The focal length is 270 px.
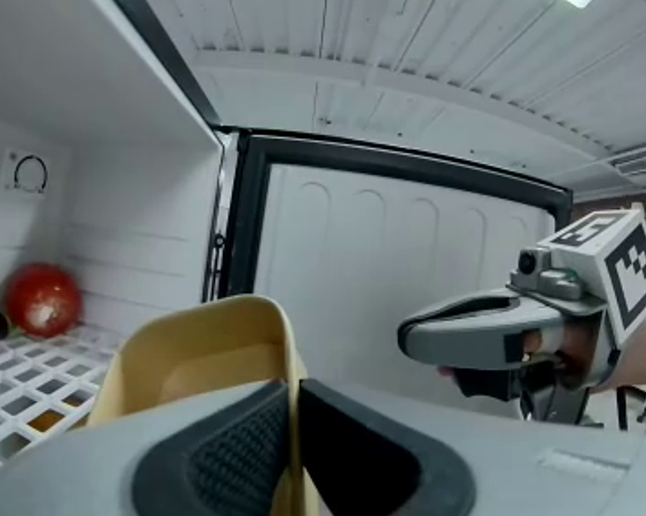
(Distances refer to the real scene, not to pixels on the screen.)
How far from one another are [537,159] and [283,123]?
376.8cm

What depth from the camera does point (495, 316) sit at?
169 mm

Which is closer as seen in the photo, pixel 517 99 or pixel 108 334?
pixel 108 334

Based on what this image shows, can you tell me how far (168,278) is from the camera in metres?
0.28

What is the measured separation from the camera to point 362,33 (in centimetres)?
187.3

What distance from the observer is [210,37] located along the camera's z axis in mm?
1966

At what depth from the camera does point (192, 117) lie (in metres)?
0.20

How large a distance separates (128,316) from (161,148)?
200 mm

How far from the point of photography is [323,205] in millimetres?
297

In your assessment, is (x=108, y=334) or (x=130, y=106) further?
(x=108, y=334)

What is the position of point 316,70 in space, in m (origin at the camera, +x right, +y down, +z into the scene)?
(-0.028, -1.774, 2.286)

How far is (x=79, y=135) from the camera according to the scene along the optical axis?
0.22 m

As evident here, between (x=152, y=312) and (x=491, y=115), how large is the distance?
335.1cm

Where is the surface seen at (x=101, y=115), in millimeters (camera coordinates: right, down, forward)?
(-193, -126, 180)

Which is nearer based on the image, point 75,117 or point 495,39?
point 75,117

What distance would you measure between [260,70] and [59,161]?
8.639 feet

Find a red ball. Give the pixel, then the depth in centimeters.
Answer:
(42, 299), 19.5 centimeters

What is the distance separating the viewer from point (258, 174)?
0.28m
